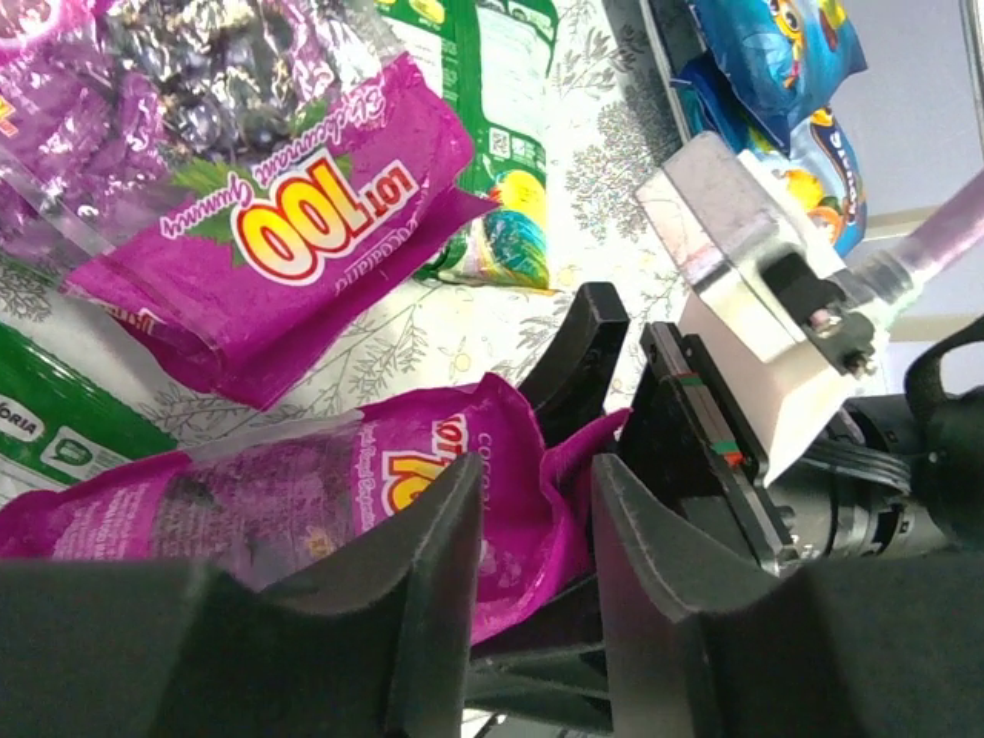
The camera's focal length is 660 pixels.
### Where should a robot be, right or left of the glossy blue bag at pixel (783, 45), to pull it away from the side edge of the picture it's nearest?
Left

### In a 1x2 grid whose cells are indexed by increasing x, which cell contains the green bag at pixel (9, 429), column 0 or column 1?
Column 0

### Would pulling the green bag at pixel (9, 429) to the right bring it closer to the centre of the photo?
Yes

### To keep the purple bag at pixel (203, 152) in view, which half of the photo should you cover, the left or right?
Right

